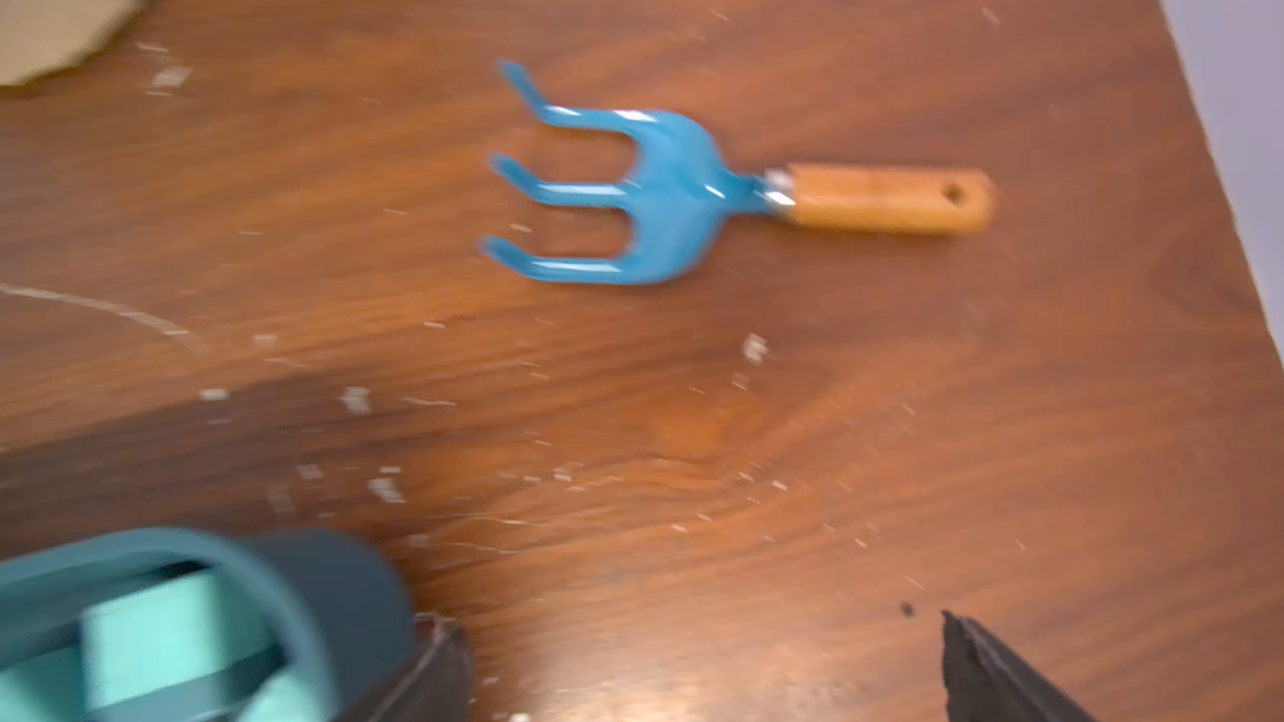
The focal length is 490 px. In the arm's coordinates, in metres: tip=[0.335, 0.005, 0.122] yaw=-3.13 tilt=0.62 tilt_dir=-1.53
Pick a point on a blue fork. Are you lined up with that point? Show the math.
Blue fork: pixel (652, 189)
Where the gripper would land if it went straight down: (692, 550)
Offset right in the picture ≈ -0.017 m
Offset up in the picture ≈ 0.143 m
Picture right, in the arm's axes = (cos(yaw), sin(yaw)) = (cos(-3.13), sin(-3.13)) = (-1.000, -0.012)
Picture up, in the arm's axes = (-sin(yaw), cos(yaw)) = (0.012, -1.000)
Move = offset right * picture right + offset up * picture up = -0.017 * (-1.000, -0.012) + 0.143 * (0.012, -1.000) = (0.019, -0.143) m
New position = tip + move = (0.335, 0.005) + (0.019, -0.143) = (0.354, -0.138) m
Length of the move = sqrt(0.019^2 + (-0.143)^2) = 0.144 m
Lined up (within 0.02 m)? 0.144 >= 0.02, so no
